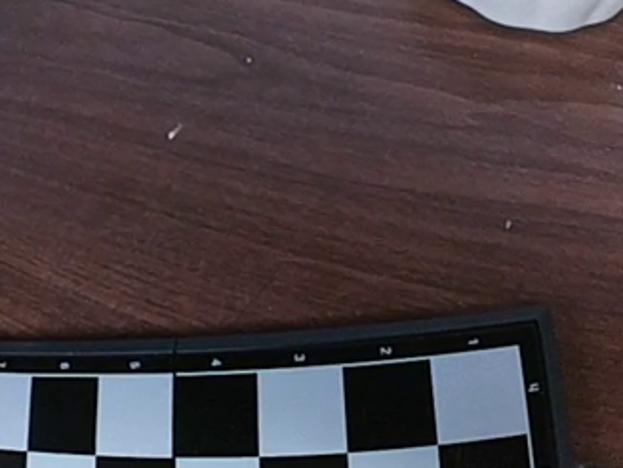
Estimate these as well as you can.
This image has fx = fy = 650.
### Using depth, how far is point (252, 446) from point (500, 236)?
0.128 m

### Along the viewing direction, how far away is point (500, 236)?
0.259 m

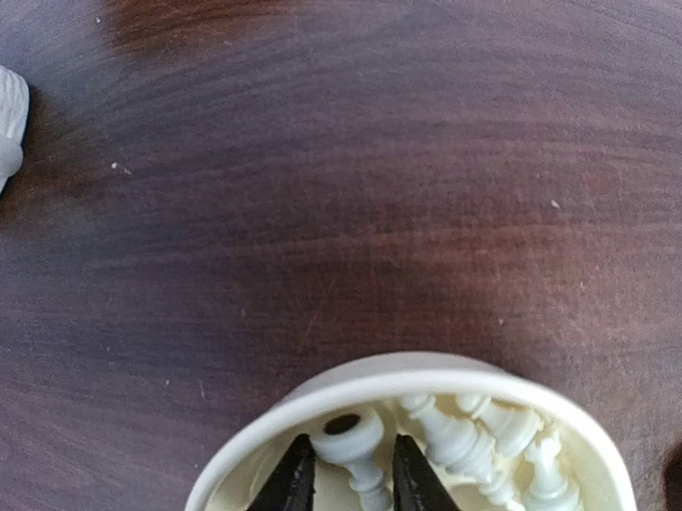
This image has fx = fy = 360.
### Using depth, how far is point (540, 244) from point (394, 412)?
0.071 m

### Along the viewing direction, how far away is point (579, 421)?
0.066 m

